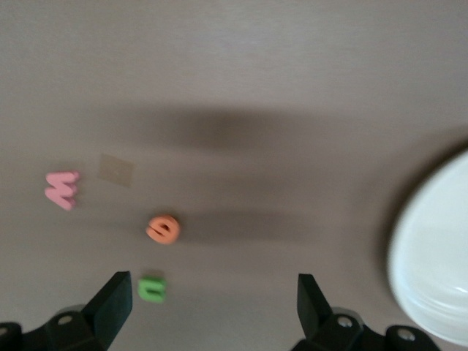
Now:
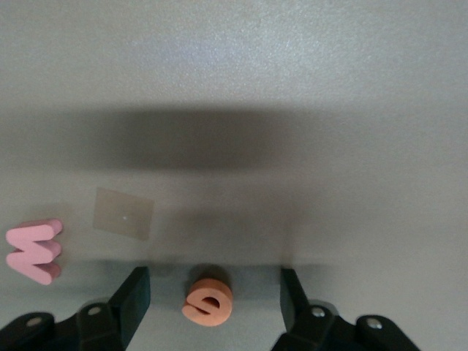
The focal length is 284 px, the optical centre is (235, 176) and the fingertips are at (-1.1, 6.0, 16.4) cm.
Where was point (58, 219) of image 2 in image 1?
[77, 171]
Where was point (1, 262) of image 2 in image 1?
[41, 193]
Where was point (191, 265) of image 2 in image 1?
[155, 205]
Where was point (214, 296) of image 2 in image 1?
[166, 224]
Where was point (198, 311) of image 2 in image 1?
[156, 232]
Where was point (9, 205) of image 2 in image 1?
[48, 160]
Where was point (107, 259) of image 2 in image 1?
[105, 197]
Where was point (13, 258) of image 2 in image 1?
[49, 191]
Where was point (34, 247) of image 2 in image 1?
[62, 186]
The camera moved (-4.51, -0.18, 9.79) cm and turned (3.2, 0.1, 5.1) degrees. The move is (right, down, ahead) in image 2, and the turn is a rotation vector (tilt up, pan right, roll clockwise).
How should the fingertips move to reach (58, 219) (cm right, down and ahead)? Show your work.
Same point in image 1: (77, 171)
Lens distortion: small
With the camera's turn undone = (77, 171) rotated by (-3.2, -0.1, -5.1) degrees = (77, 201)
Shift in x = 77 − 58 = 19 px
Pixels from centre = 77 − 235 = -158 px
Depth = (focal length × move right − pixels from centre × move ahead) ÷ shift = (284 × (-4.51) − (-158) × 9.79) ÷ 19 = (-1280.84 − (-1546.82)) ÷ 19 = 265.98 ÷ 19 = 14.0 cm
Right of the camera ≈ -8.9 cm
Down from the camera ≈ 2.2 cm
From the fingertips = (right, down, depth) − fingertips = (-8.9, 2.2, 14.0) − (-1.1, 6.0, 16.4) = (-7.8, -3.8, -2.4) cm
Between the fingers? no
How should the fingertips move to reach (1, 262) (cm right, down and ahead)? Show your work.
Same point in image 1: (41, 193)
Lens distortion: small
With the camera's turn undone = (41, 193) rotated by (-3.2, -0.1, -5.1) degrees = (42, 226)
Shift in x = 42 − 1 = 41 px
Pixels from centre = 42 − 235 = -193 px
Depth = (focal length × move right − pixels from centre × move ahead) ÷ shift = (284 × (-4.51) − (-193) × 9.79) ÷ 41 = (-1280.84 − (-1889.47)) ÷ 41 = 608.63 ÷ 41 = 14.8 cm
Right of the camera ≈ -12.4 cm
Down from the camera ≈ 4.5 cm
From the fingertips = (right, down, depth) − fingertips = (-12.4, 4.5, 14.8) − (-1.1, 6.0, 16.4) = (-11.3, -1.5, -1.6) cm
Between the fingers? no
